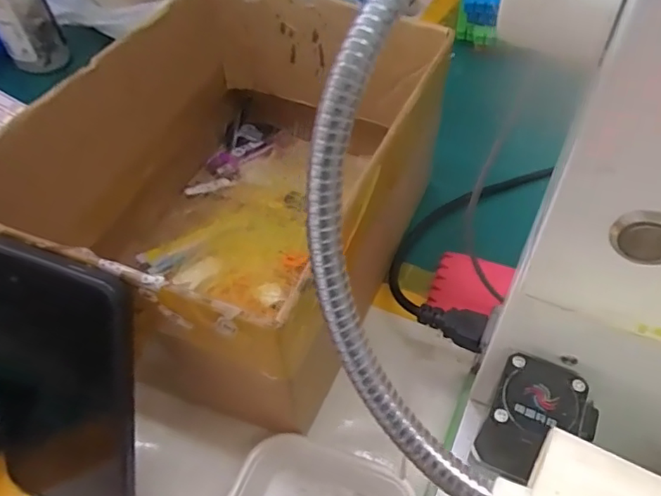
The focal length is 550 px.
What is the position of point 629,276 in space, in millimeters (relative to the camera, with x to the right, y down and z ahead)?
(93, 9, 159)

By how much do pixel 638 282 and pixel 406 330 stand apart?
247 millimetres

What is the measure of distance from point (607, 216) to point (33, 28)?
604 millimetres

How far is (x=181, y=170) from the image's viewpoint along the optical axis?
47.7 centimetres

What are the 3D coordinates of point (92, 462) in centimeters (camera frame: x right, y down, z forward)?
(-14.5, 13.4, 36.2)

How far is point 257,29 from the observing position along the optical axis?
448 mm

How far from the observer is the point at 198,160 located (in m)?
0.491

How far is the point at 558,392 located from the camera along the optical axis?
9.80 inches

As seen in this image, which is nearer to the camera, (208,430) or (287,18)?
(208,430)

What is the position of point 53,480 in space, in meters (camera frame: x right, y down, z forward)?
(-0.165, 0.142, 0.358)

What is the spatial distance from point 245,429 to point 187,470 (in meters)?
0.041

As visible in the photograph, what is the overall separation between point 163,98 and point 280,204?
116 mm

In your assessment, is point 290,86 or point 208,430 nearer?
point 208,430

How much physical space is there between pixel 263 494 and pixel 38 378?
5.73 inches

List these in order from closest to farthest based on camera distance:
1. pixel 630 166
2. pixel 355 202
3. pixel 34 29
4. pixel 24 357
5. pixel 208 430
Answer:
pixel 630 166, pixel 355 202, pixel 24 357, pixel 208 430, pixel 34 29

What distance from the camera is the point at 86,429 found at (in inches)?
14.50

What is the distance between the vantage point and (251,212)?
453mm

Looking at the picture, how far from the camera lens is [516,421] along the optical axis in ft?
0.791

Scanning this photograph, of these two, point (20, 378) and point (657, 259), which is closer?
point (657, 259)

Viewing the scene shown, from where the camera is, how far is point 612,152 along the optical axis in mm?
133

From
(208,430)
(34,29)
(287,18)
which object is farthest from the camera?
(34,29)

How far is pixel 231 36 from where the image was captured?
461 millimetres

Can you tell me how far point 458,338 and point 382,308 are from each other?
8.7cm
